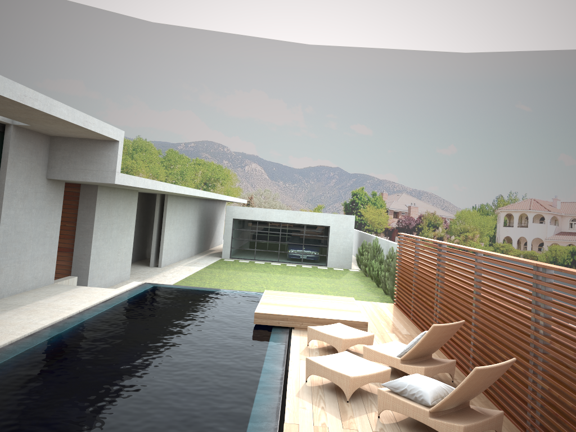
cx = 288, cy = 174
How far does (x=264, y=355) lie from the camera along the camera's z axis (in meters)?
7.09

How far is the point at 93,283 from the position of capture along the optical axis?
44.5ft

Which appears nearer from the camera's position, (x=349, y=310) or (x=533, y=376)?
(x=533, y=376)

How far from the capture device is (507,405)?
5509mm

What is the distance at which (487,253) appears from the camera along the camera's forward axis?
20.9ft

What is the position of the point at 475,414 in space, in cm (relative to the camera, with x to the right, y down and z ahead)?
(182, 234, 484)

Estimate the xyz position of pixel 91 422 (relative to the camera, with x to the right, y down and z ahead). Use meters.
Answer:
(-1.81, 2.28, 4.57)

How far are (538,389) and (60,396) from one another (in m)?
4.76

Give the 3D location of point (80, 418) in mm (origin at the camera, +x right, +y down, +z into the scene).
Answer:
(-1944, 2281, 4649)

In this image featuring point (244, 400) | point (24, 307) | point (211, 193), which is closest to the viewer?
point (244, 400)

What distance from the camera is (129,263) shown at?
53.6 feet

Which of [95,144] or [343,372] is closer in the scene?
[343,372]

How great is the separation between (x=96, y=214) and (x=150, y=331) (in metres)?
6.43

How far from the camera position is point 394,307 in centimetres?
1172

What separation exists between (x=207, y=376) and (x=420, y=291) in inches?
202

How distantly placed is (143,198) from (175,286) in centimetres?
1043

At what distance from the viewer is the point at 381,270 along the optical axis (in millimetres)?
19509

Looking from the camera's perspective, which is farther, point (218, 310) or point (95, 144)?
point (95, 144)

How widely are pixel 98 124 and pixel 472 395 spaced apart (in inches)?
308

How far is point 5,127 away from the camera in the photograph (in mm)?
9281

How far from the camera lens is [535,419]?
16.3ft

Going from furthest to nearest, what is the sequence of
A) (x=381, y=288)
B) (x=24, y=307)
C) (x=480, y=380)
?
(x=381, y=288)
(x=24, y=307)
(x=480, y=380)

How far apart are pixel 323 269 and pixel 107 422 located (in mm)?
20660
